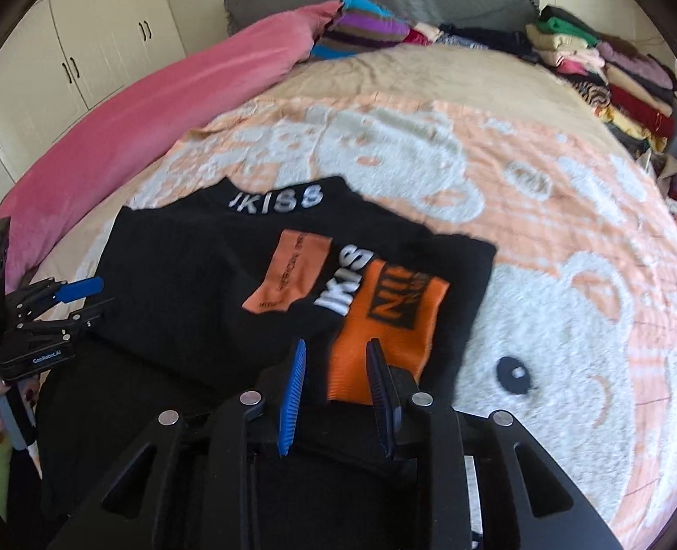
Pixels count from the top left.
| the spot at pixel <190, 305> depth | 0.181 m |
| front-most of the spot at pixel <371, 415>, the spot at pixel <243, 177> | the spot at pixel <371, 415> |
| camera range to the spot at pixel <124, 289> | 0.193 m |
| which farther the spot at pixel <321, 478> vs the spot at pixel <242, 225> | the spot at pixel <242, 225> |
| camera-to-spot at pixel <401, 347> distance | 0.143 m |
